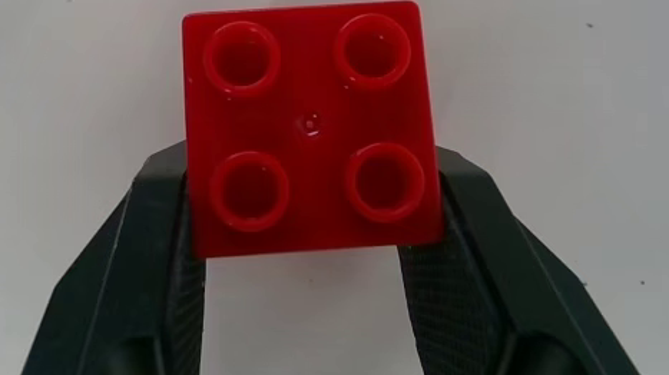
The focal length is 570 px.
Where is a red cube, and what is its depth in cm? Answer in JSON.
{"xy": [311, 123], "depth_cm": 7.6}
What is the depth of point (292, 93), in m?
0.077
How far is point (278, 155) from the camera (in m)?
0.075
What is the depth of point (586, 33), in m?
0.111
